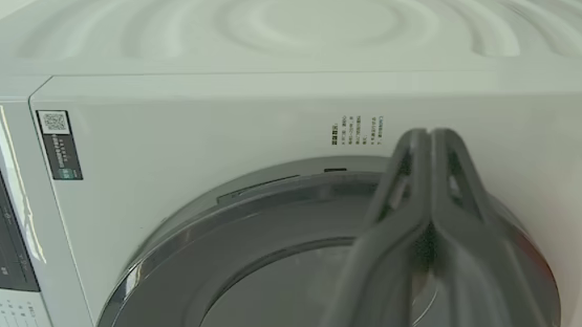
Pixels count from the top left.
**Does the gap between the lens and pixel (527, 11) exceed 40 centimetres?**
Yes

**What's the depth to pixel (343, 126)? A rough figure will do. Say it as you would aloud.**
Forty-eight centimetres

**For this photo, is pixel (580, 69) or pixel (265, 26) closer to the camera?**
Pixel (580, 69)

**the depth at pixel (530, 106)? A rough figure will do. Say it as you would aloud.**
Forty-five centimetres

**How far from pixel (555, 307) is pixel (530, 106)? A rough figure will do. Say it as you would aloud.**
Twenty-three centimetres

